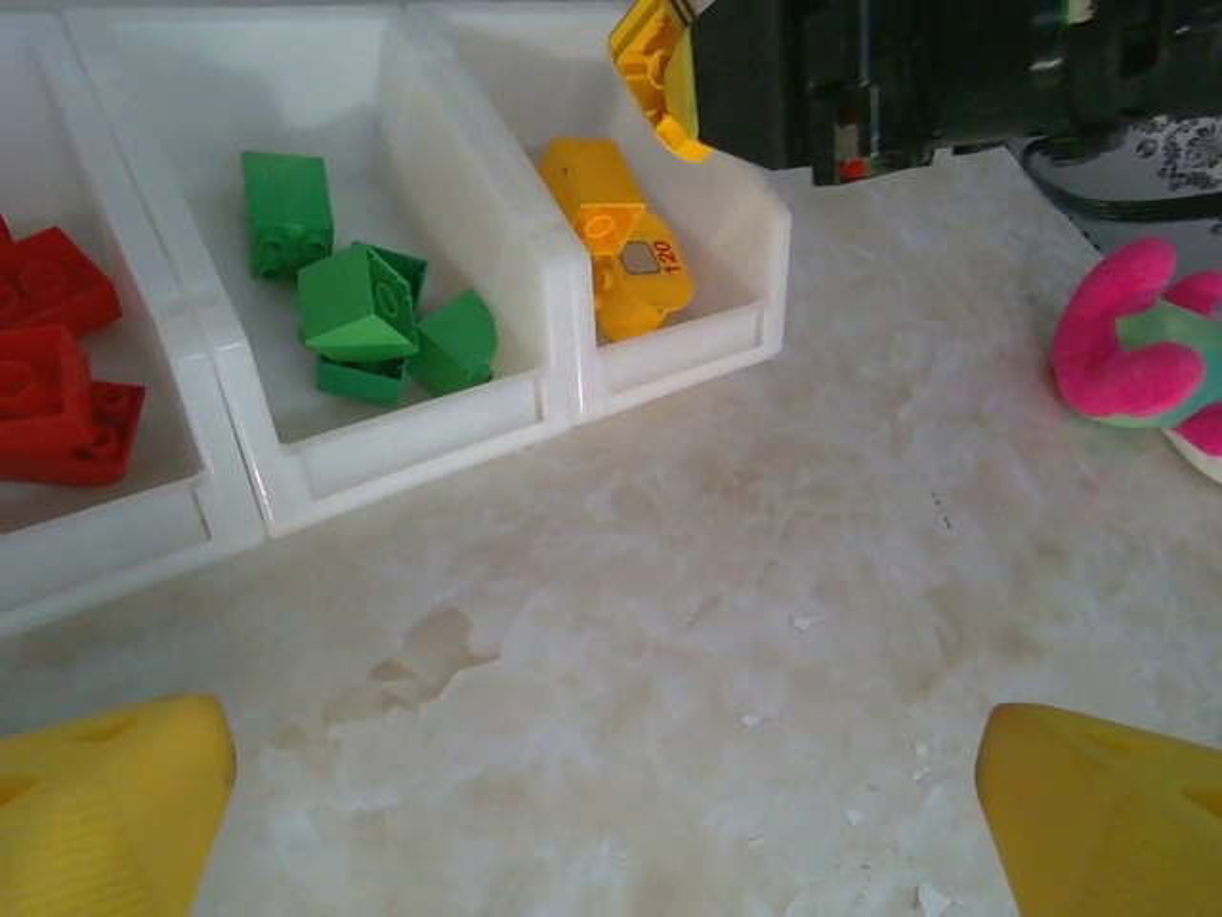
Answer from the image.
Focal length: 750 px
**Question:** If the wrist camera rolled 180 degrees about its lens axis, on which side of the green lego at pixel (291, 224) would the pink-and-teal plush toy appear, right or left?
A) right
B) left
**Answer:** B)

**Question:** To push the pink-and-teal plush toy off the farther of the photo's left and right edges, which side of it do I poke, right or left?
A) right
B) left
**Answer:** A)

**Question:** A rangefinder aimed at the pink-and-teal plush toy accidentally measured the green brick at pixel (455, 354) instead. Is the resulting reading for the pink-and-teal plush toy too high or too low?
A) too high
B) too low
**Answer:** B)

